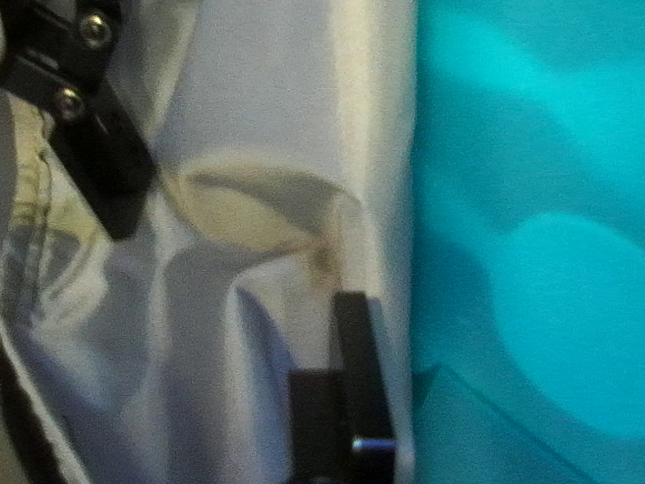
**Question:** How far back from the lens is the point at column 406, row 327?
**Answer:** Depth: 22.1 cm.

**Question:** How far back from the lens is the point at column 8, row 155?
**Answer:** Depth: 67.7 cm.

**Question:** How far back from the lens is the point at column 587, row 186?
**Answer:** Depth: 19.5 cm.

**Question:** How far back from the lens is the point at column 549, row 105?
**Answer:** Depth: 20.1 cm.

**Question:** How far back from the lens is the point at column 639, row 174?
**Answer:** Depth: 18.6 cm.

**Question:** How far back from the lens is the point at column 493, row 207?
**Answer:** Depth: 21.4 cm.

